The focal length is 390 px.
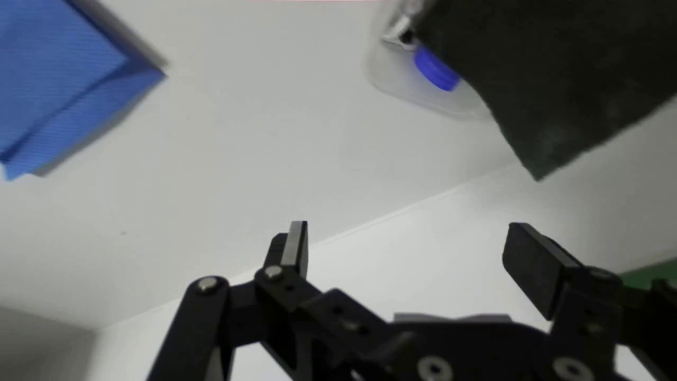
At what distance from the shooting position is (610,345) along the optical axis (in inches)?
3.37

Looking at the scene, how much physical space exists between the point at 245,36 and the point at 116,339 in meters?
0.628

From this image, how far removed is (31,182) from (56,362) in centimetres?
54.3

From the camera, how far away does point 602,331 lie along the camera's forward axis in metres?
0.090

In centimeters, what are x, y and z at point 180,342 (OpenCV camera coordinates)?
(-3.6, 3.4, 8.7)

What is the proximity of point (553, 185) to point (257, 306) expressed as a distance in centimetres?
43.2

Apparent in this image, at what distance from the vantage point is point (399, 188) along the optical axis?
0.470 metres

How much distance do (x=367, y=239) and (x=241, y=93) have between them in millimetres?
269

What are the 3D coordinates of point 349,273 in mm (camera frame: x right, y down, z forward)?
(14, 108, 512)

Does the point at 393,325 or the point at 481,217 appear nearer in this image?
the point at 393,325

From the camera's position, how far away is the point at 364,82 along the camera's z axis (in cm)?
34.1

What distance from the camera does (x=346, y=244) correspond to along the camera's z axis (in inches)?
20.95

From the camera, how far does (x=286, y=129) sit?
37.1 centimetres

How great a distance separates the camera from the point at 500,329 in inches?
3.86

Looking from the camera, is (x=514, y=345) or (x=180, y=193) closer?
(x=514, y=345)

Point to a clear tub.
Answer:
(393, 80)

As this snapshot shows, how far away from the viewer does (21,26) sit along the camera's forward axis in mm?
263
